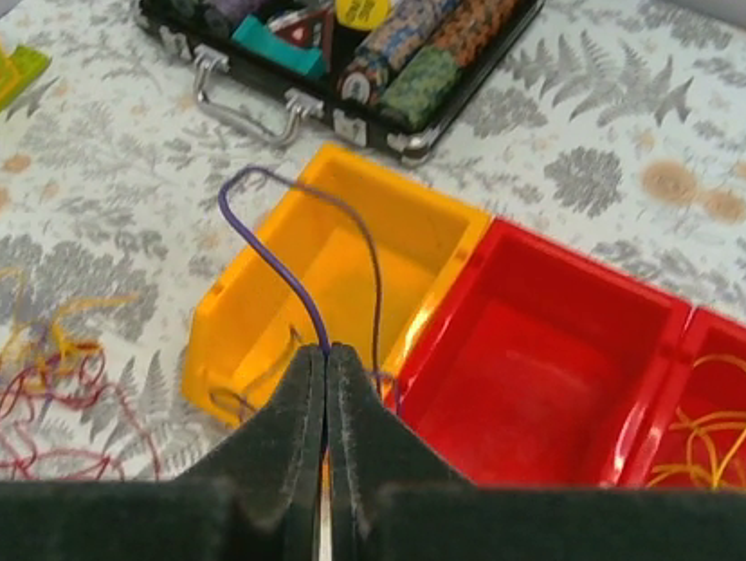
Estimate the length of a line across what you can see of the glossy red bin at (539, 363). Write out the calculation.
Actual size ≈ 11.9 cm
Opposite edges: (431, 325), (645, 421)
Size in the image = √((645 − 431)² + (421 − 325)²) = 235 px
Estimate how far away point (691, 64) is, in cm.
57.0
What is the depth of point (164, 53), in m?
0.628
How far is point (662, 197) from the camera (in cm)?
51.0
